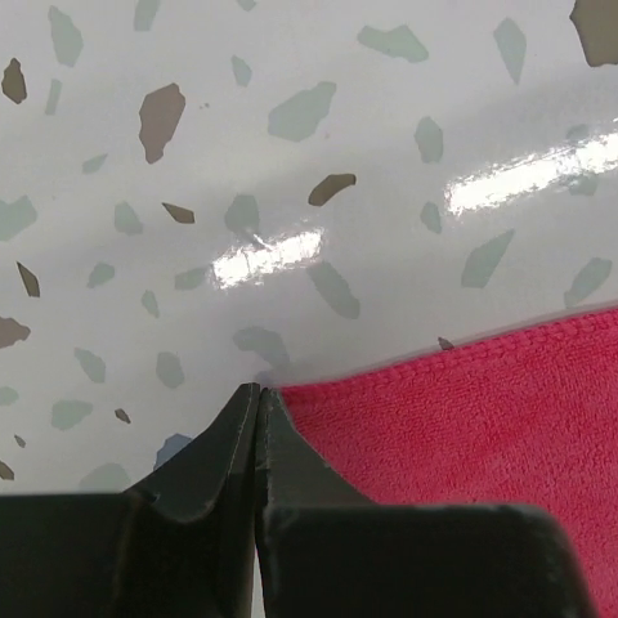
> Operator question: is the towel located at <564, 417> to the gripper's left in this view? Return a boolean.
false
